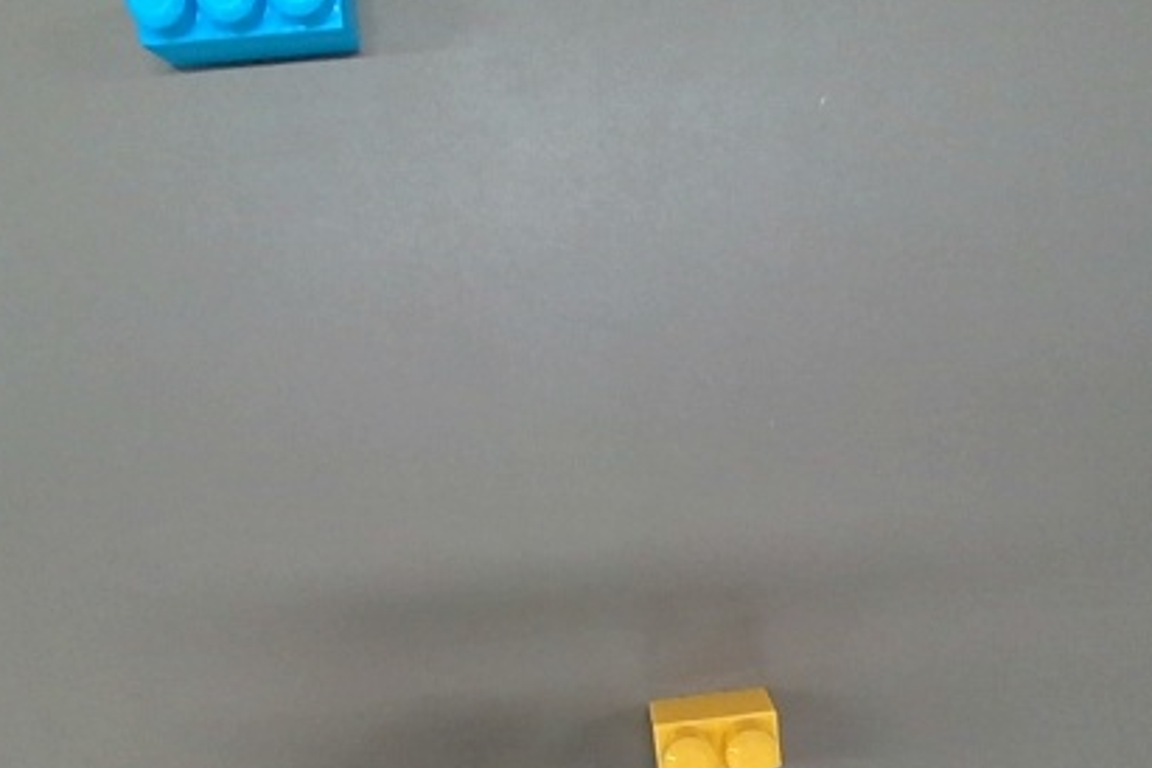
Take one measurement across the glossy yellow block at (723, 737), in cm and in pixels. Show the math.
Real span: about 6.1 cm
Edge pixels: (654, 746), (776, 732)
Span in pixels = sqrt((776 - 654)^2 + (746 - 732)^2) = 123 px
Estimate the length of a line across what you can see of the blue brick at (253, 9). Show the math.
Real span: about 9.6 cm
Edge pixels: (137, 19), (354, 1)
Span in pixels = sqrt((354 - 137)^2 + (19 - 1)^2) = 218 px
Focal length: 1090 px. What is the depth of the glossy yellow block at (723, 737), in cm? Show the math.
Distance from the camera = focal length * real span / span in pixels = 1090 * 6.1 / 123 = 54.1 cm
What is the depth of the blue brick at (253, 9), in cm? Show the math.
Distance from the camera = focal length * real span / span in pixels = 1090 * 9.6 / 218 = 48.0 cm
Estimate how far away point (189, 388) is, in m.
0.56
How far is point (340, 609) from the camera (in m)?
0.57
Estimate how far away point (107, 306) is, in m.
0.55
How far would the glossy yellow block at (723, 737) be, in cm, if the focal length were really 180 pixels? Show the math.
Distance from the camera = focal length * real span / span in pixels = 180 * 6.1 / 123 = 8.9 cm
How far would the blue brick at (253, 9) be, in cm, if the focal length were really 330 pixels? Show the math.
Distance from the camera = focal length * real span / span in pixels = 330 * 9.6 / 218 = 14.5 cm
